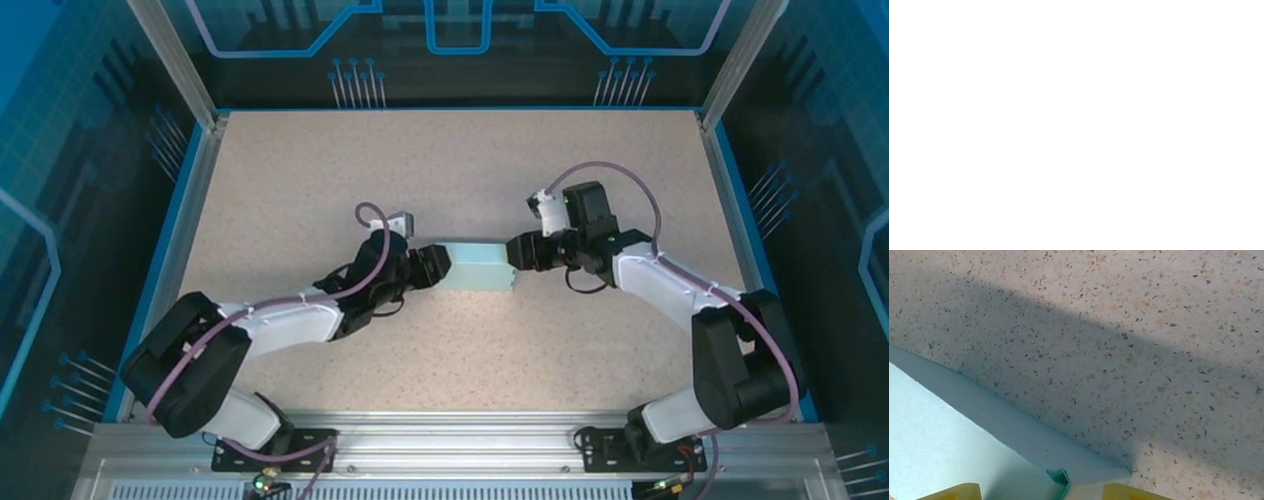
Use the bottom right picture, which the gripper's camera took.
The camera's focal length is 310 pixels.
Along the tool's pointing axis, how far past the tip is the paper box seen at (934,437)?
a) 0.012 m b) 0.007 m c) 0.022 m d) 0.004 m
c
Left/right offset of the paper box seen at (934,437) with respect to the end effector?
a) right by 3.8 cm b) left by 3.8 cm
b
